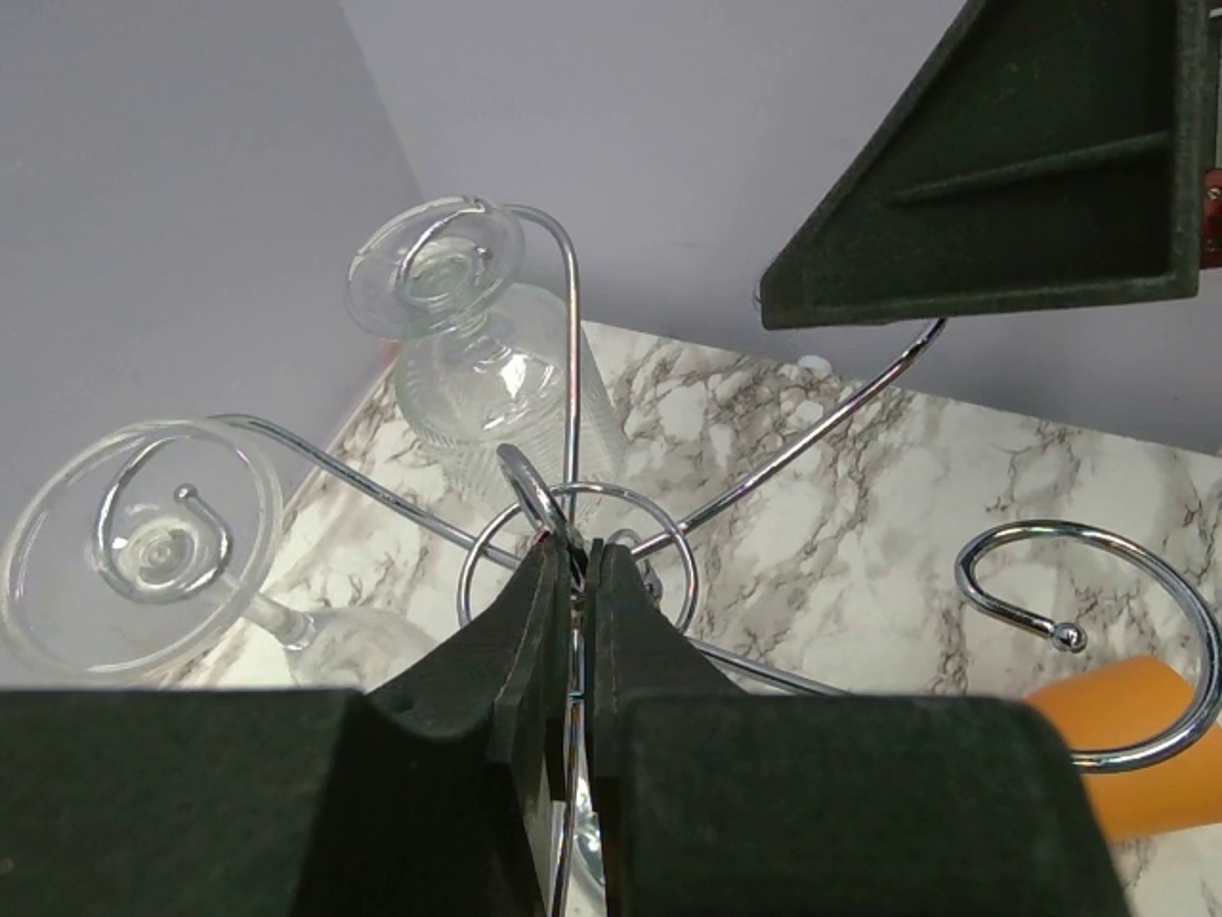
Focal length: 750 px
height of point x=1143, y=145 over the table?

15.7 inches

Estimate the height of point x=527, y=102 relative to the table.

7.2 inches

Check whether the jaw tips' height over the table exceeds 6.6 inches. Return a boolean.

True

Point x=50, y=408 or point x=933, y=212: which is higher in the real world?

Point x=933, y=212

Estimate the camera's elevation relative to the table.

19.0 inches

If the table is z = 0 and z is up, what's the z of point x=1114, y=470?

0.0 inches

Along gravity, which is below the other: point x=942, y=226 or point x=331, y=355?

Point x=331, y=355

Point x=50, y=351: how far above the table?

8.5 inches

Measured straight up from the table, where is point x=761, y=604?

0.0 inches

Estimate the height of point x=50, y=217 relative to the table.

10.6 inches

